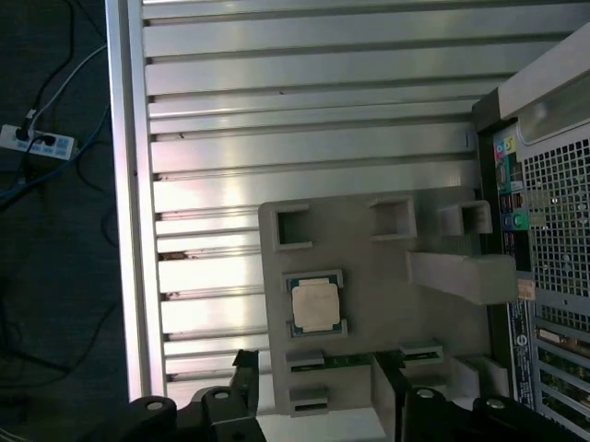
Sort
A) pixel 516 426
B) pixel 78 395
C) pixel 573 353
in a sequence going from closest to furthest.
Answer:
pixel 516 426
pixel 573 353
pixel 78 395

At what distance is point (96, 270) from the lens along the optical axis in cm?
115.9

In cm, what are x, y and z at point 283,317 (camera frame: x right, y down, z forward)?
(-1.1, 8.8, 35.1)

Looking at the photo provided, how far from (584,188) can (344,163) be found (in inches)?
7.69

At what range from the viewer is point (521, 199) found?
320mm

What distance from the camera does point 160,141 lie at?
1.206ft

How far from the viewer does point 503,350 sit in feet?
1.145

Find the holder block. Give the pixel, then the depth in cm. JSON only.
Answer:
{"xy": [369, 250], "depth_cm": 35.8}

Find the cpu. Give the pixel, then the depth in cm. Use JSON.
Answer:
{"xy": [315, 305], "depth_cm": 34.0}

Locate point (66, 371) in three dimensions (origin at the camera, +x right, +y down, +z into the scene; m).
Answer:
(-0.728, 0.466, 1.150)

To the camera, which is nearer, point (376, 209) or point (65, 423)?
point (376, 209)

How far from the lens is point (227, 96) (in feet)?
1.204

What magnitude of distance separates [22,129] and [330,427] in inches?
50.98

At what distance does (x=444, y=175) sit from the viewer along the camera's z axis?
1.209ft

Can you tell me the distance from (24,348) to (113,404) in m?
0.337

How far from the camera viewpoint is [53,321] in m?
1.152

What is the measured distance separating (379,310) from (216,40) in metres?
0.317

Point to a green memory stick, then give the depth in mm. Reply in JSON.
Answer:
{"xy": [355, 360], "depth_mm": 345}

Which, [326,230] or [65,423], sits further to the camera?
[65,423]

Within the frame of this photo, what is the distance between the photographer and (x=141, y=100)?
36.3cm
